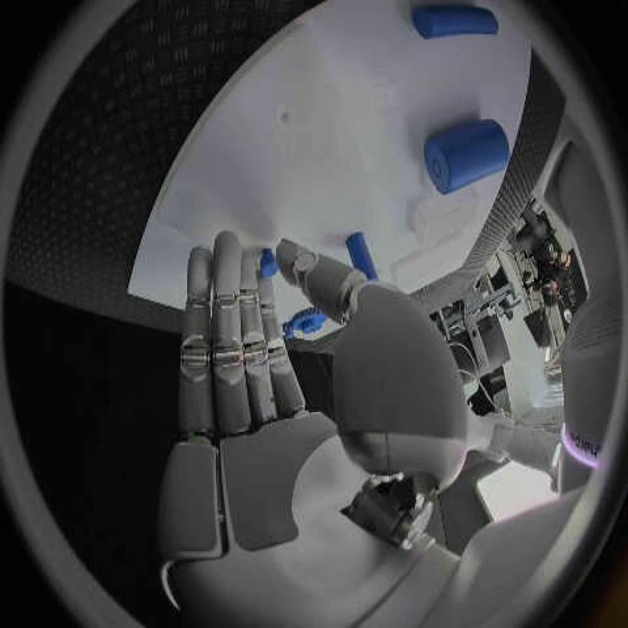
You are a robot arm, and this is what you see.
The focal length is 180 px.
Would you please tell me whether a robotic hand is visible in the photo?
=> Yes, it is.
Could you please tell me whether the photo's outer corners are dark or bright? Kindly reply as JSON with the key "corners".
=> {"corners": "dark"}
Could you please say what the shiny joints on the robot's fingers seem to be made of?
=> The shiny finger joints seem to be made of metal.
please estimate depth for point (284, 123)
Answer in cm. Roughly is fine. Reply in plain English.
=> About 7 cm.
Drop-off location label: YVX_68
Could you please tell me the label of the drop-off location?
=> YVX_68
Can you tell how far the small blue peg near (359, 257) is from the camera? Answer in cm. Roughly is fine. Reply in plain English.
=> I'd estimate 14 cm.
